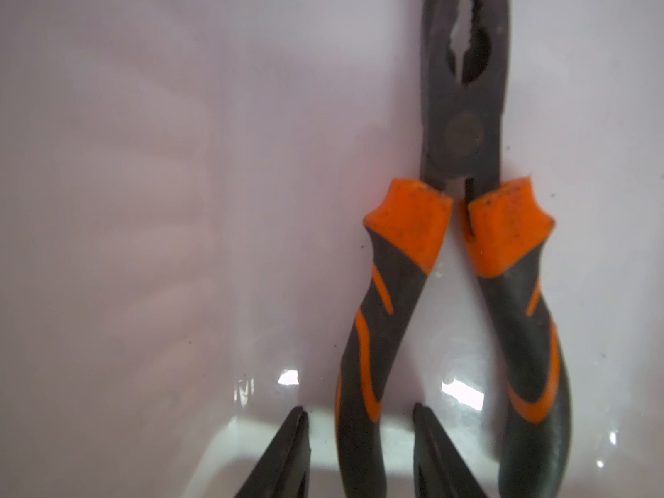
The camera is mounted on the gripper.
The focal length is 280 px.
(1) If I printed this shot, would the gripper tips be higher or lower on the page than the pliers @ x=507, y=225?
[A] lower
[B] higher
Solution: A
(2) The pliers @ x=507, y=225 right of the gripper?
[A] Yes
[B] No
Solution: A
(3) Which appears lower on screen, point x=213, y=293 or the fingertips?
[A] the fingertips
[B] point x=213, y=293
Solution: A
